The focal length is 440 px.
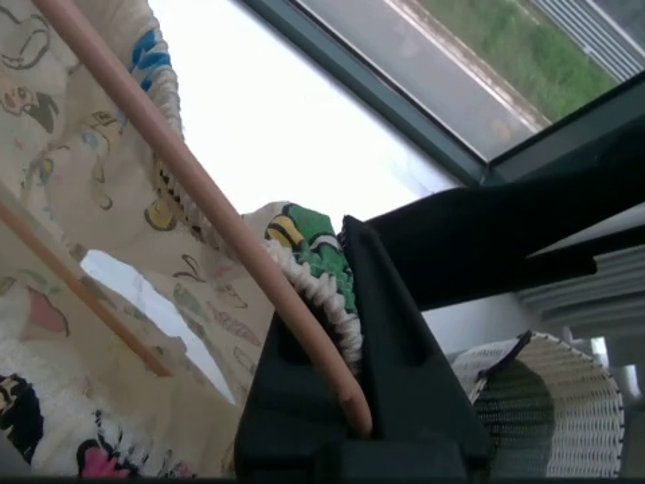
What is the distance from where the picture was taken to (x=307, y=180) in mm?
1004

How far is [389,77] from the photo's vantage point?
1.119 meters

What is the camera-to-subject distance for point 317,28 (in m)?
1.074

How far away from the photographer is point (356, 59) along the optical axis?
109.4 centimetres

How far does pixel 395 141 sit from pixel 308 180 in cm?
27.0

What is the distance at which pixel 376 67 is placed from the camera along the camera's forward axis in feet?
3.648

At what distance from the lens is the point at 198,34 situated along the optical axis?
3.238ft

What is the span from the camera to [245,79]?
1003 millimetres

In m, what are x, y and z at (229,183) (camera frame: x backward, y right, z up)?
(-0.936, -0.204, 0.127)

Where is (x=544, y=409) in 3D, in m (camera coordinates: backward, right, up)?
(-1.608, 0.802, -0.606)

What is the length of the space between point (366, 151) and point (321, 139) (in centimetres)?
11.7

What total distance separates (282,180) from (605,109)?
0.657m

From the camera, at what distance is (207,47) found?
3.237 ft

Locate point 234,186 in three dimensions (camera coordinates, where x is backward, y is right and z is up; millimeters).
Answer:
(-940, -193, 122)

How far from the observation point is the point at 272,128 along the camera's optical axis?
1.000 m
